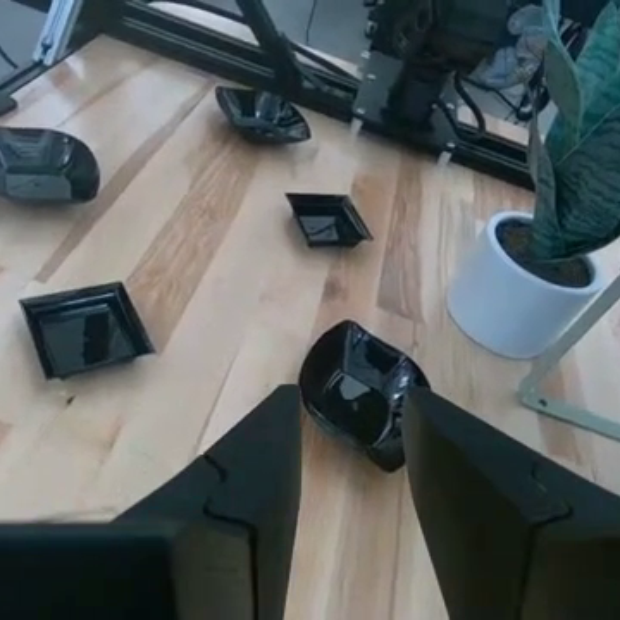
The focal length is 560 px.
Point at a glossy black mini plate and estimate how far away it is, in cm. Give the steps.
Position in the image: (86, 329)
Edges: (33, 341), (138, 315)
Size in the image = √((138 - 33)² + (341 - 315)²) = 108 px
Real size ≈ 6.2 cm
Depth = focal length · real size / size in the image = 560 · 6.2 / 108 = 32.1 cm
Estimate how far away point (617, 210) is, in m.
0.34
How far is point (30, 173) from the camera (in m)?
0.42
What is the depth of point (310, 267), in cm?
45.0
